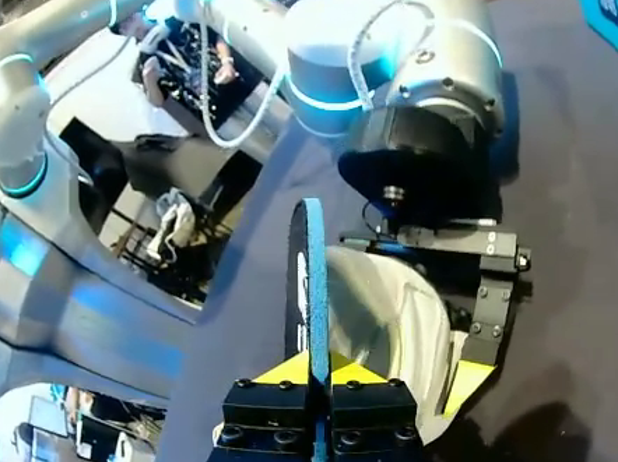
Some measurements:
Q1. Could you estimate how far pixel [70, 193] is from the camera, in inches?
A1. about 18.1 inches

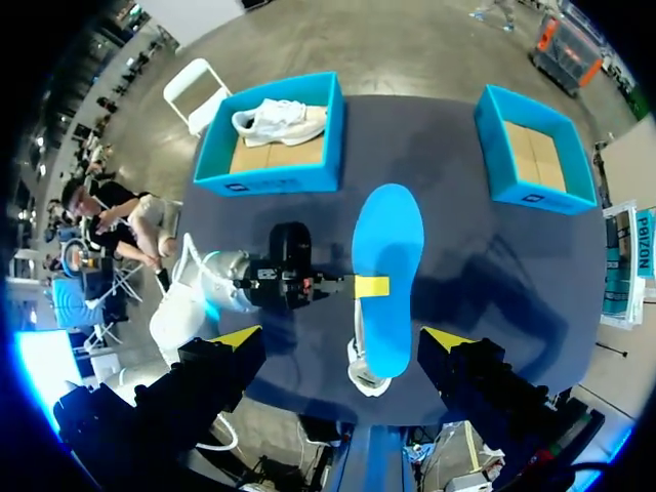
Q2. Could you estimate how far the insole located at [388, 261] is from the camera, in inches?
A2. about 9.8 inches

